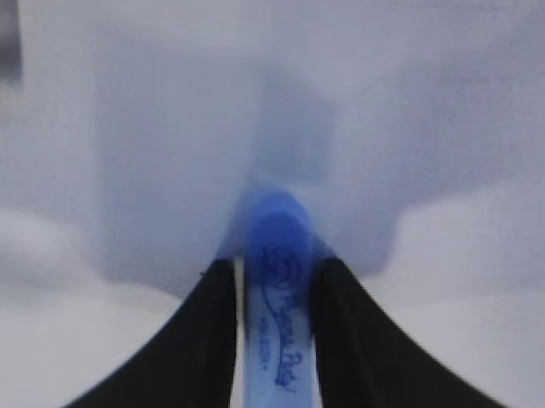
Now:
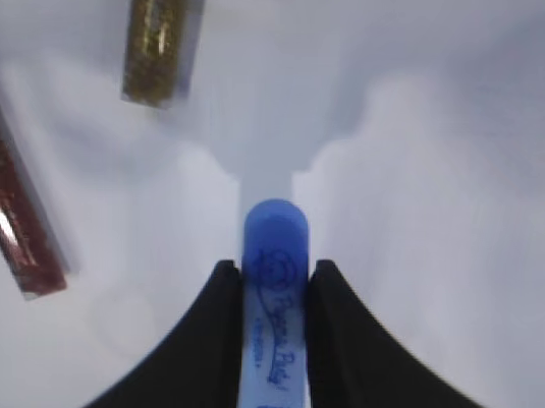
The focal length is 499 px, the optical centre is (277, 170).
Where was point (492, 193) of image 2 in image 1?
[500, 173]
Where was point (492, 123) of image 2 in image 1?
[488, 66]
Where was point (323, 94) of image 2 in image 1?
[214, 54]
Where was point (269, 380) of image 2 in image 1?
moved
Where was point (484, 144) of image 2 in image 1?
[479, 101]
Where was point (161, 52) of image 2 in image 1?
out of view
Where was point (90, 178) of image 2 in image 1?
out of view
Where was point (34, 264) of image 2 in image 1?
out of view
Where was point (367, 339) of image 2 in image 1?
on the gripper
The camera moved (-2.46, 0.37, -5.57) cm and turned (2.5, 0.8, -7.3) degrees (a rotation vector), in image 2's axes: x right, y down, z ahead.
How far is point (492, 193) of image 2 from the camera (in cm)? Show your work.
Same point in image 1: (500, 173)
Lens distortion: small
Without the rotation = (500, 173) rotated by (-2.5, -0.8, 7.3) degrees = (489, 222)
Shift in y = 222 - 193 = 29 px
Pixels from centre = 222 - 170 = 52 px
Depth = (focal length * move down - pixels from centre * move ahead) / shift = (499 * 0.37 - 52 * (-5.57)) / 29 = (184.63 - (-289.64)) / 29 = 474.27 / 29 = 16.4 cm
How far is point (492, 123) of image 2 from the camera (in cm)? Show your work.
Same point in image 1: (488, 66)
Lens distortion: small
Without the rotation = (488, 66) rotated by (-2.5, -0.8, 7.3) degrees = (488, 116)
Shift in y = 116 - 123 = -7 px, too small to triangulate
Estimated depth: about 15.5 cm
